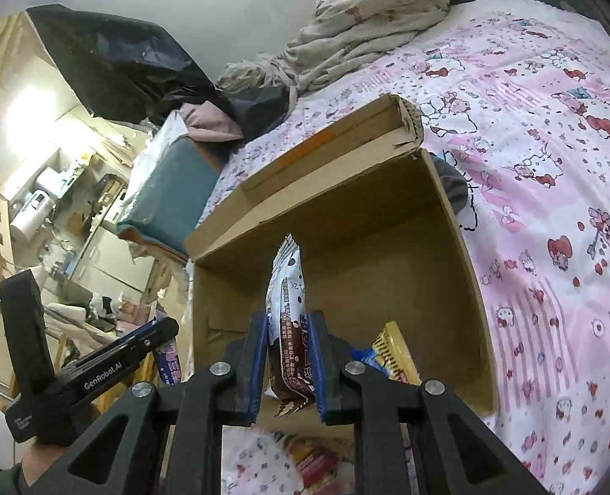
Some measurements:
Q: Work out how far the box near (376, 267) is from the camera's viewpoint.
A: 26.7 centimetres
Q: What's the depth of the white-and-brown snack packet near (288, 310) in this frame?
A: 11.4 centimetres
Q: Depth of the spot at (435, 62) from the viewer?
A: 40.8 centimetres
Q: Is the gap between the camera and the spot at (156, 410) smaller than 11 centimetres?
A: yes
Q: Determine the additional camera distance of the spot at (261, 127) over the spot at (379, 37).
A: 21.9 centimetres
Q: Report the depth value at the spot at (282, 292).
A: 12.0 centimetres
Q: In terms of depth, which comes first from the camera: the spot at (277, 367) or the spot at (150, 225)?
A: the spot at (277, 367)
